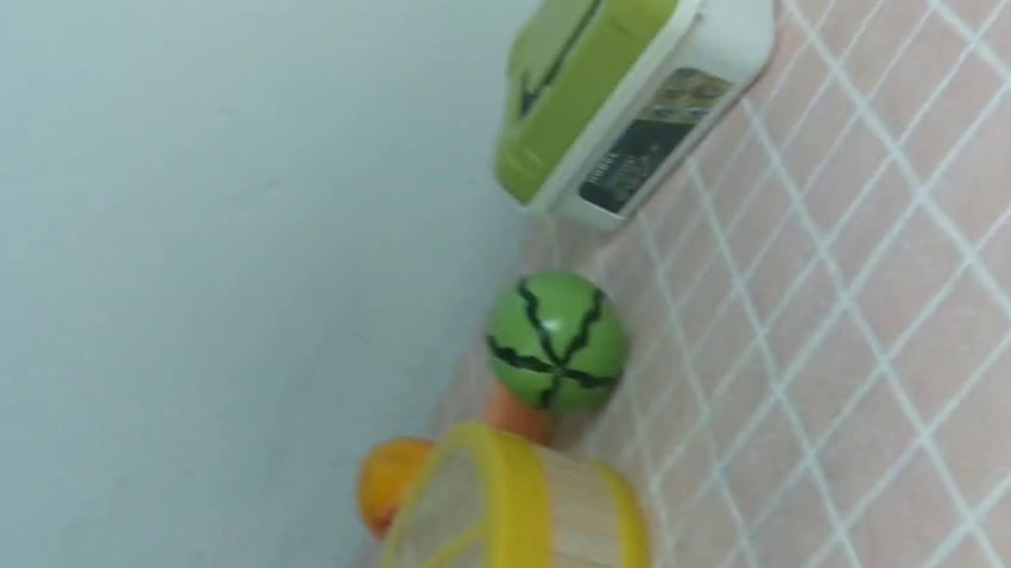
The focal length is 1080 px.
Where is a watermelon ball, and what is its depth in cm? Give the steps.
Pixel: (556, 339)
Opposite edges: (542, 274), (571, 410)
Size in pixels = √((571 - 542)² + (410 - 274)²) = 139 px
True size ≈ 7.6 cm
Distance from the camera = focal length × true size / size in pixels = 1080 × 7.6 / 139 = 59.1 cm
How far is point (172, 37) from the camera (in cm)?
73.3
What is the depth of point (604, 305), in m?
0.587
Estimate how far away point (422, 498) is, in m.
0.582
